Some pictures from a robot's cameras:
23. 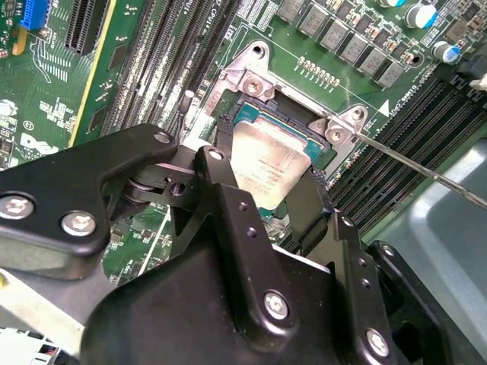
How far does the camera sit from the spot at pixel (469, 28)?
12 cm
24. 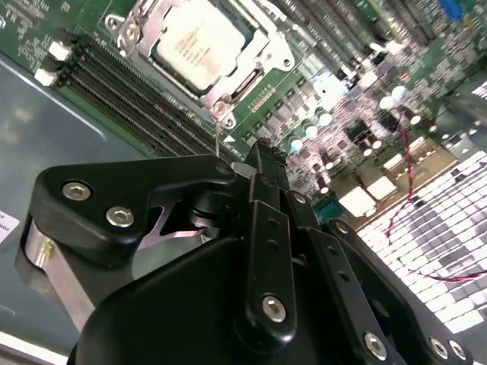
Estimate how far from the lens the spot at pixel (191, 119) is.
21 cm
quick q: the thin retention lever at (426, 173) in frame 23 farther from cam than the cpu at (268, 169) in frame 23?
no
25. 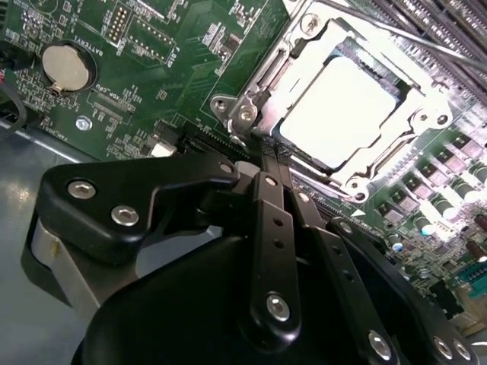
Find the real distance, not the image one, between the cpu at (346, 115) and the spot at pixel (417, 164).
6 cm
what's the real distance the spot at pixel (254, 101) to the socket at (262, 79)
1 cm
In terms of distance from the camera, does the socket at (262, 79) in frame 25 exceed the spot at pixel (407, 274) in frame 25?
no
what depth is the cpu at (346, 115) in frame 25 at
14 cm
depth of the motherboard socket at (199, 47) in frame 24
18 cm
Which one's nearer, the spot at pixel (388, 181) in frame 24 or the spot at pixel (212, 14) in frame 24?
the spot at pixel (212, 14) in frame 24
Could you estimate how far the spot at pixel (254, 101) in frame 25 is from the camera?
14 cm
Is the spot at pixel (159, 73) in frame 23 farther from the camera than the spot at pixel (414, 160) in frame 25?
no
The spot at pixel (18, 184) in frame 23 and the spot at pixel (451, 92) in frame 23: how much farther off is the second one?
7 cm
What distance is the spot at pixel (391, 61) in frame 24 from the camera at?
19 cm
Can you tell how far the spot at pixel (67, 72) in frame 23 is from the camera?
14 cm
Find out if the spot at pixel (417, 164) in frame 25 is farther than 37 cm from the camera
no
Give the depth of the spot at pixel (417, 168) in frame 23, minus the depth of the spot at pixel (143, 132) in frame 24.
-11 cm
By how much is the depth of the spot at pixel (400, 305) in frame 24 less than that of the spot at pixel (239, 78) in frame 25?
5 cm
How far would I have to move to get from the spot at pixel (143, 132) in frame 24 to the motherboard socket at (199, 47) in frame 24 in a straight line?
7 cm
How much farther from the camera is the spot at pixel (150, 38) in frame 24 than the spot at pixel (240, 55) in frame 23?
5 cm
